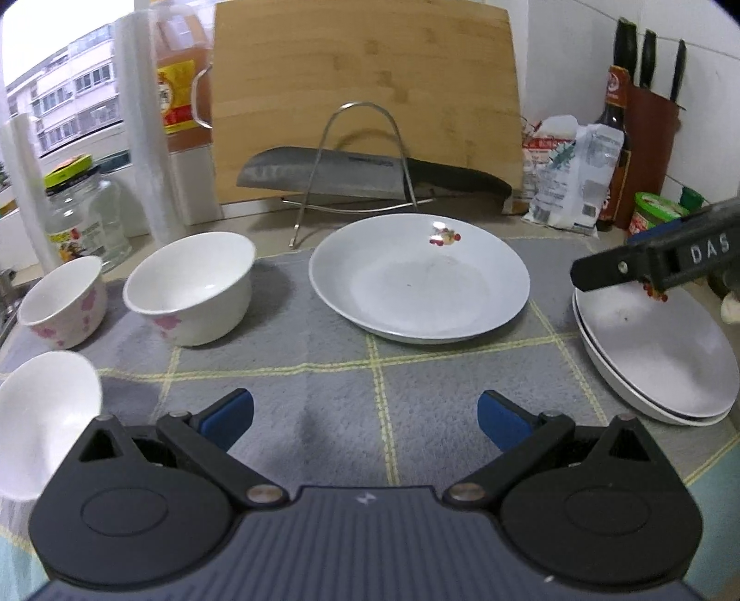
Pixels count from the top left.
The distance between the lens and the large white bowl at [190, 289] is 27.7 cm.
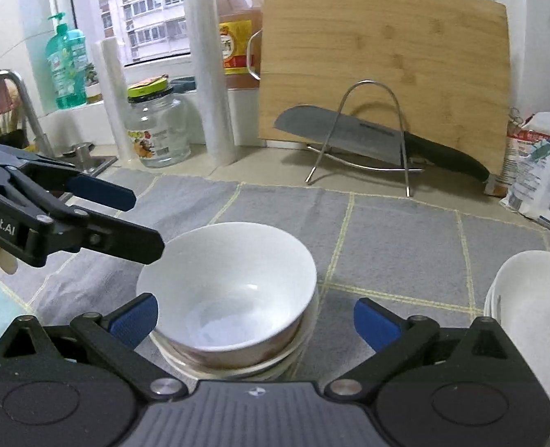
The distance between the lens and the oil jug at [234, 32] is 42.8 cm.
